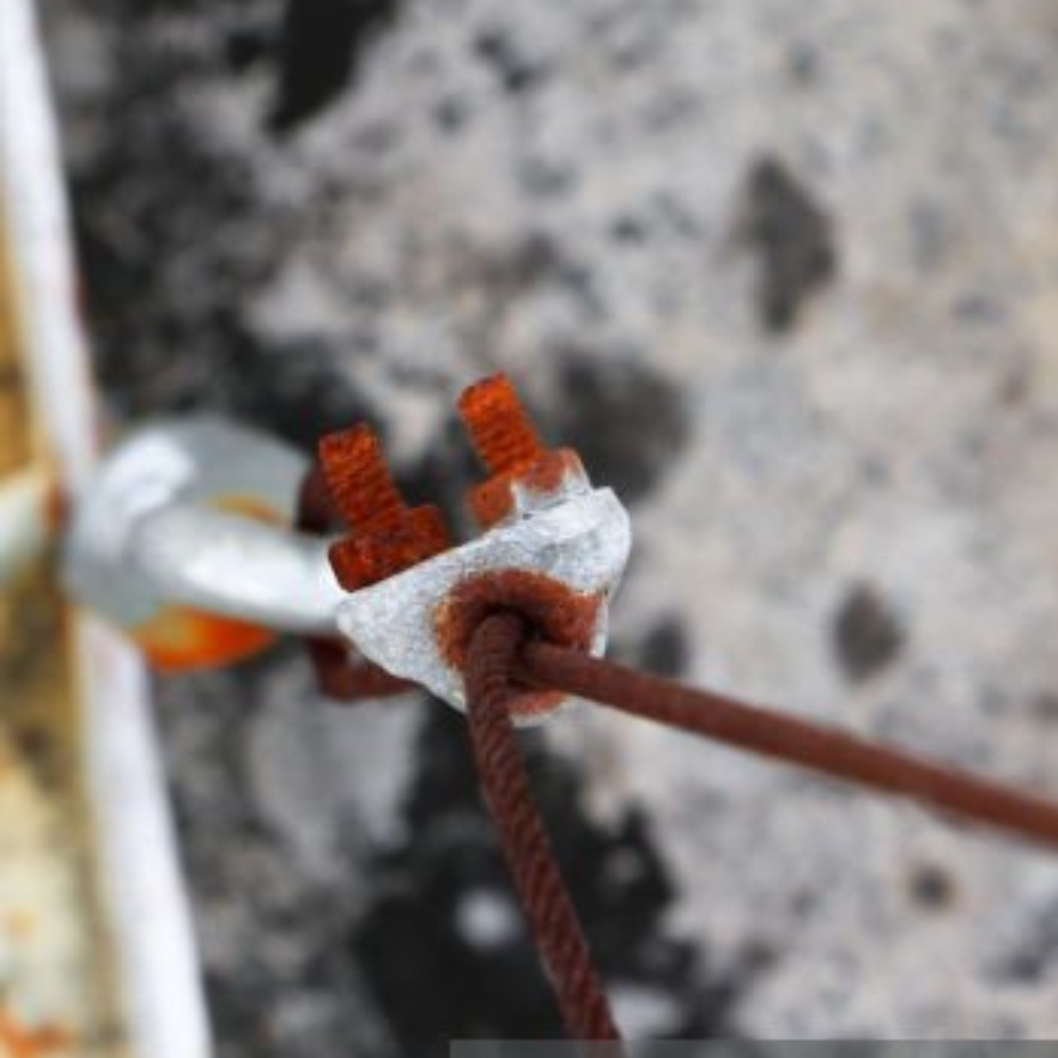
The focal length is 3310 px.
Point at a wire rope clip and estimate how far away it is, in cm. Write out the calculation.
Position in the image: (487, 573)
Edges: (332, 570), (630, 524)
Apparent size = sqrt((630 - 332)^2 + (570 - 524)^2) = 302 px
True size: about 2.4 cm
Depth = focal length * true size / apparent size = 3310 * 2.4 / 302 = 26.3 cm
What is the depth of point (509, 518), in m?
0.264
